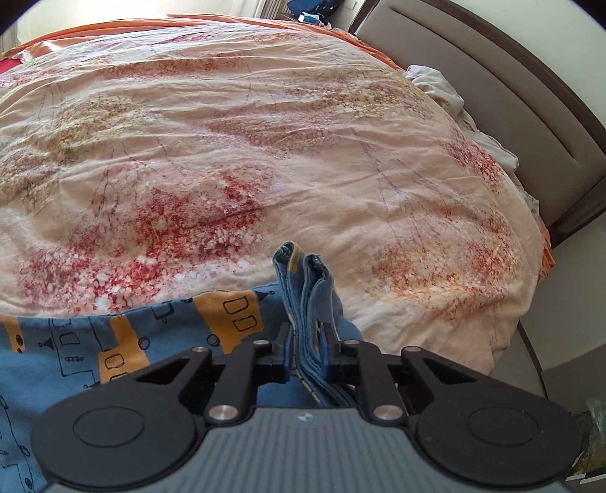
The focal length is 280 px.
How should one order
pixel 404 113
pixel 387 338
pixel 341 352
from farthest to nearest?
pixel 404 113 > pixel 387 338 > pixel 341 352

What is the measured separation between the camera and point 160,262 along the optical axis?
8.34 inches

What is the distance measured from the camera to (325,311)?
6.40 inches

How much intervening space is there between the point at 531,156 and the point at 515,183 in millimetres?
177

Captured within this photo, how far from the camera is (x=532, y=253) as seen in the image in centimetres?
37.0

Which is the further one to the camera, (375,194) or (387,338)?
(375,194)

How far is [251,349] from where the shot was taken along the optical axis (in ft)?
0.313

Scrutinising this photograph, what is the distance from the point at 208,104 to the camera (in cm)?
32.0

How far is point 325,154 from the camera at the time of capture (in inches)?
13.24

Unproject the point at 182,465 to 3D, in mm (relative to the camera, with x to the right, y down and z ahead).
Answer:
(-25, 41, 42)

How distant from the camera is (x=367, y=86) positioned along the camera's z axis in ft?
1.312

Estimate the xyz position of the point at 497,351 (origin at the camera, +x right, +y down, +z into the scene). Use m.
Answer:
(0.245, 0.113, 0.287)

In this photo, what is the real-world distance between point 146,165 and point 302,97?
25.7 centimetres

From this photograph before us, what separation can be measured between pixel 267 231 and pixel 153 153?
156 mm

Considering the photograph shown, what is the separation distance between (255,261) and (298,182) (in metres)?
0.105

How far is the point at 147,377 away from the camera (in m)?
0.071

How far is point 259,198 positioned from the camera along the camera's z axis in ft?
0.864

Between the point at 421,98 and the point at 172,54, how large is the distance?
47.9 centimetres

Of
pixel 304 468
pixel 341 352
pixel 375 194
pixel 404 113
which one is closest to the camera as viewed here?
pixel 304 468

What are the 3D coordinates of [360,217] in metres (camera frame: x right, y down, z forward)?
(0.058, -0.048, 0.293)

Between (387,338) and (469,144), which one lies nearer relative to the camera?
(387,338)

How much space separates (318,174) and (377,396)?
28.3 centimetres

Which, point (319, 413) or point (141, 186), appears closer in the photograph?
point (319, 413)
